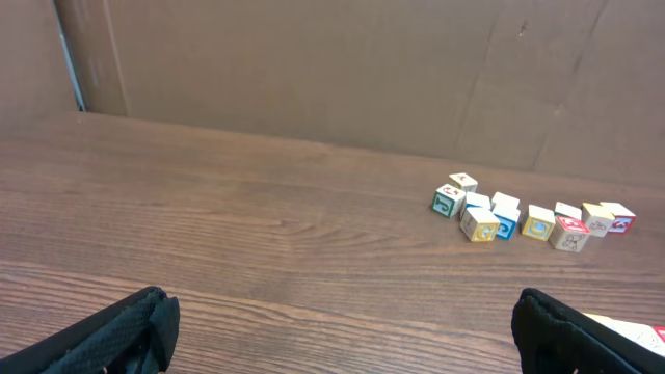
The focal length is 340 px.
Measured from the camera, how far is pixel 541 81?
1.765 feet

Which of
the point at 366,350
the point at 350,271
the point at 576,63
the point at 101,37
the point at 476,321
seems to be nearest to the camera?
the point at 366,350

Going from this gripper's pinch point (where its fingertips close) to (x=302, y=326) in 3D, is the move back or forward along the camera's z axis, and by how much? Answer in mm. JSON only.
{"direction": "forward", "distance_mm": 187}

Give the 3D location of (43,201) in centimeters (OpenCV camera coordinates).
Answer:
(-34.4, 1.5, 39.6)

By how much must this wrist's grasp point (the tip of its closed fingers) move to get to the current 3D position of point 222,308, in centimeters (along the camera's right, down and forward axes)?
(-9.5, 7.0, 19.5)

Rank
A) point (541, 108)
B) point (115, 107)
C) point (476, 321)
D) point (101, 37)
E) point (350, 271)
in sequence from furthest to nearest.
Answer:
1. point (115, 107)
2. point (101, 37)
3. point (541, 108)
4. point (350, 271)
5. point (476, 321)

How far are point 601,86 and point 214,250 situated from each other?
62.2 centimetres

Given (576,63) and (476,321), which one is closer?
(476,321)

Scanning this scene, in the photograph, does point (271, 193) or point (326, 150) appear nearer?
point (271, 193)

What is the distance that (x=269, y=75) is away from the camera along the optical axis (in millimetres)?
597

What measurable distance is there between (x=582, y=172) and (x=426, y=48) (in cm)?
36.8

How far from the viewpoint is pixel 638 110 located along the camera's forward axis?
1.781 feet

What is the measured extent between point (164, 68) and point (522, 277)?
0.662 m

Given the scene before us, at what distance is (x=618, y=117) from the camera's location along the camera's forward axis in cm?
55.2

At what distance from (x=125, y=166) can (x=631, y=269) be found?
0.667 m

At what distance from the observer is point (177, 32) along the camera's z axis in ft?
1.929

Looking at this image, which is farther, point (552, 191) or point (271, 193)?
point (552, 191)

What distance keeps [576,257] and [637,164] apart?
0.332 metres

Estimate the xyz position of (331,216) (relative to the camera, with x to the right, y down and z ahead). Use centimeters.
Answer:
(-0.2, 3.6, 42.5)

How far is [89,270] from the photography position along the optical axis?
31.0 centimetres

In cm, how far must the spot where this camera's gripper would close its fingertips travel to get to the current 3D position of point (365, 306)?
22.6

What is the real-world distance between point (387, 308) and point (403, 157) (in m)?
0.349

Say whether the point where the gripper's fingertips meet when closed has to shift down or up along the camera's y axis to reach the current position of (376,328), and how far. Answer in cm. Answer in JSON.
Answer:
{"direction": "down", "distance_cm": 8.6}

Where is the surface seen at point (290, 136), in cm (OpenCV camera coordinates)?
(-8.3, -9.9, 64.9)

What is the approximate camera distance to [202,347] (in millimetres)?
257

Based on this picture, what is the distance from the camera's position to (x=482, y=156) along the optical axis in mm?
614

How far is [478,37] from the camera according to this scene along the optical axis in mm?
519
